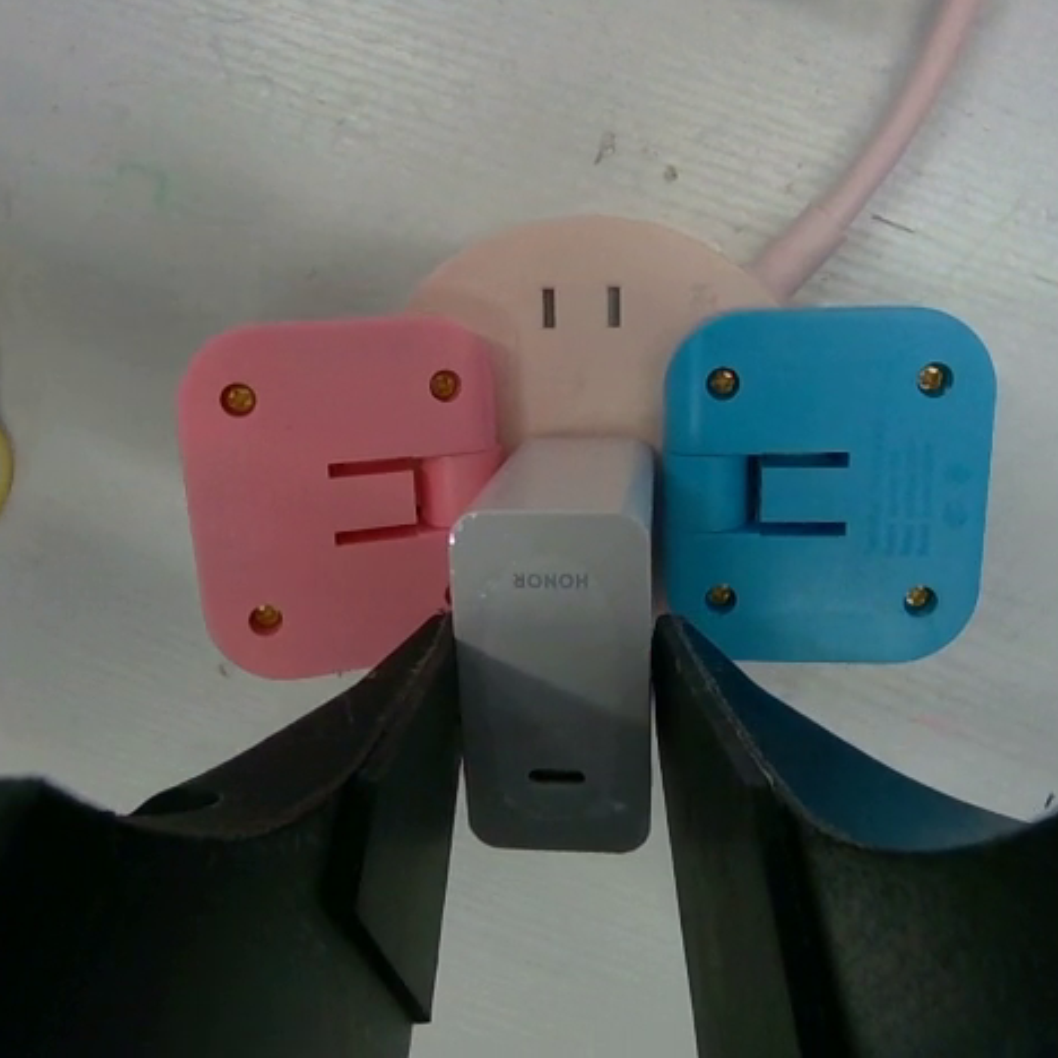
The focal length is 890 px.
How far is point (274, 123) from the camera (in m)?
0.20
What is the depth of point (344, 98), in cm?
19.3
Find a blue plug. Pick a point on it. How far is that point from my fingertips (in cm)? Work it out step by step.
Where the fingertips would meet: pixel (559, 637), depth ≈ 14.9 cm
Blue plug: pixel (828, 430), depth ≈ 15.5 cm
Ahead = object depth − fingertip depth = 15.5 − 14.9 = 0.6 cm
Right of the fingertips ≈ 4.7 cm
Down from the fingertips ≈ -3.5 cm
Straight-line distance = √(ahead² + right² + down²) = √(0.6² + 4.7² + (-3.5)²) = 5.9 cm
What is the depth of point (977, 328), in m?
0.19
